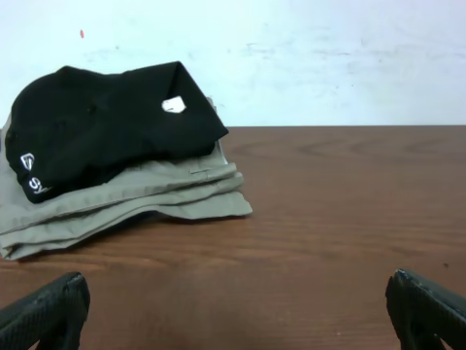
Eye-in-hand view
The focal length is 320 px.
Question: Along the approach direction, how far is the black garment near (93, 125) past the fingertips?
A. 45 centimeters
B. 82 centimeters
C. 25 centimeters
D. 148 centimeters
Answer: C.

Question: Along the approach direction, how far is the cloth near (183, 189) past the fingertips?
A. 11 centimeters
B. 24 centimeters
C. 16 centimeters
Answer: B.

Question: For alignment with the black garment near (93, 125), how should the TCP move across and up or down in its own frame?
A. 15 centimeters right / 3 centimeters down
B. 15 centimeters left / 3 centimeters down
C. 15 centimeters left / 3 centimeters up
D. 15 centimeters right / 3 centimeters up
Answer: B.

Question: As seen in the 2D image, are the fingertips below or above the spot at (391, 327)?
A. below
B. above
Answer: B.

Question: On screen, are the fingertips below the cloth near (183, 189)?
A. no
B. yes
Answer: B.

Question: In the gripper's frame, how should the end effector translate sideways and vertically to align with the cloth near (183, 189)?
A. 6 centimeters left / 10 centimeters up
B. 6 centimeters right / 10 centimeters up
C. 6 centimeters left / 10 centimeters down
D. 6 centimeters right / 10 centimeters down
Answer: C.

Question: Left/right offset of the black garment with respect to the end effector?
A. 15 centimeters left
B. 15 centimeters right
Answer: A.

